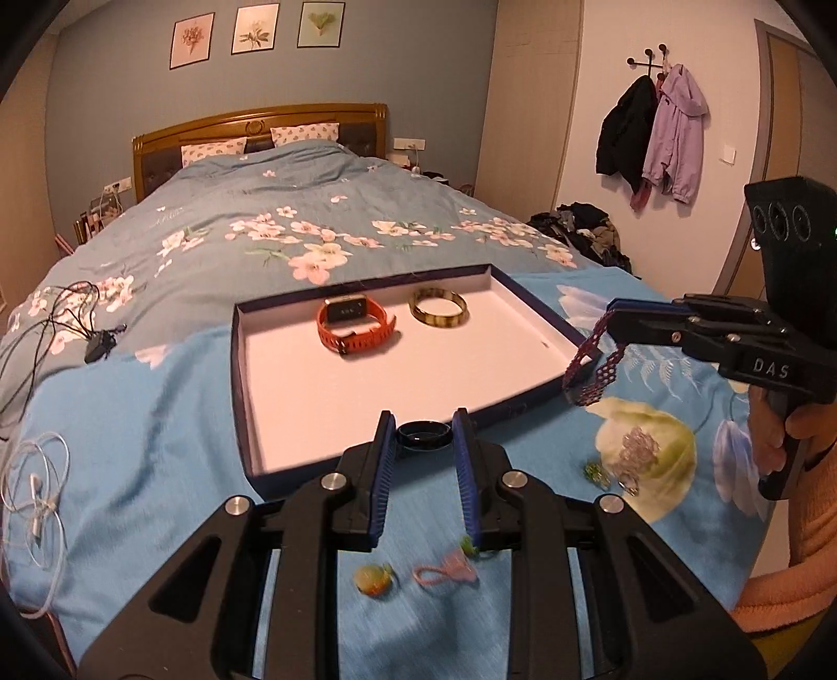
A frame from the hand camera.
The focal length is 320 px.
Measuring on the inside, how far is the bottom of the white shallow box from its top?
around 26 mm
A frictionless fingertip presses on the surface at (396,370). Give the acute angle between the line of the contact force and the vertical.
around 1 degree
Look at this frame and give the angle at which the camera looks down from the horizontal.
around 38 degrees
